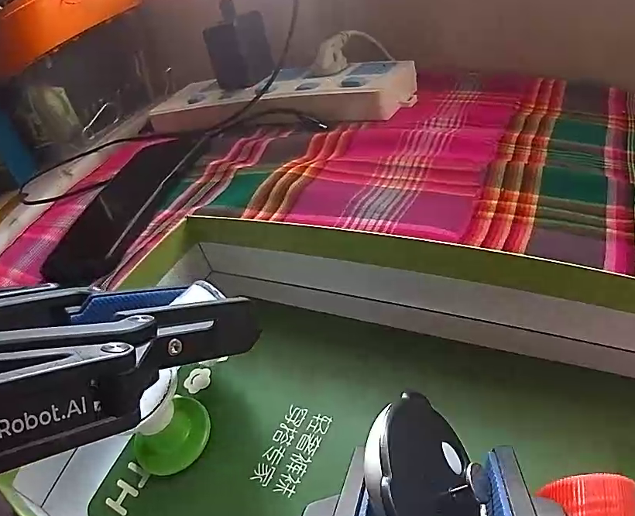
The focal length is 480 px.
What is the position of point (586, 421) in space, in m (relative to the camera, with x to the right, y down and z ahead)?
(0.085, 0.051, 0.128)

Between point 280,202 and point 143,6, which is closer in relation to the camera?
point 280,202

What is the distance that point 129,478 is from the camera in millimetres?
159

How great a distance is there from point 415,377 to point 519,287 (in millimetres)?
48

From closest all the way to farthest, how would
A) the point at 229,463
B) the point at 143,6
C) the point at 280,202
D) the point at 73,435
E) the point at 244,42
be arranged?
1. the point at 73,435
2. the point at 229,463
3. the point at 280,202
4. the point at 244,42
5. the point at 143,6

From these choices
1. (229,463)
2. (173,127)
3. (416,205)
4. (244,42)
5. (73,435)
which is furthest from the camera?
(173,127)

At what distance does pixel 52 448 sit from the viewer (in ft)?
0.270

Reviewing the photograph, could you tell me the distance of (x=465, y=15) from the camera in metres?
0.371

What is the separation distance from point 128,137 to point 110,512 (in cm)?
44.8

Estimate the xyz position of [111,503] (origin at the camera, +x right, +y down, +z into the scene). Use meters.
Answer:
(-0.083, 0.086, 0.152)

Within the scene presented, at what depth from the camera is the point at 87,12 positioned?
0.457m

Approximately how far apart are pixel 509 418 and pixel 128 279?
16.5 centimetres

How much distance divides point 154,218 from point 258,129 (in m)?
0.118

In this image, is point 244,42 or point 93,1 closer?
point 244,42

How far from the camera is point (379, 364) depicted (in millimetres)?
170

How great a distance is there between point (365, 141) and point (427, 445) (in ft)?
0.809

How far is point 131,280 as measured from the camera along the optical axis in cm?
20.2

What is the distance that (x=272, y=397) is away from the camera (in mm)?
171

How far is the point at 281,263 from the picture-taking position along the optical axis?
0.209 m

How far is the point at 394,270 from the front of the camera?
6.93 inches

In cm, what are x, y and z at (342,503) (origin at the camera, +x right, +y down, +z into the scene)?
(0.4, 5.0, 8.9)

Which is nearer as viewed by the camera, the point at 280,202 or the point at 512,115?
the point at 280,202

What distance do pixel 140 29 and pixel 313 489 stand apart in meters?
0.608
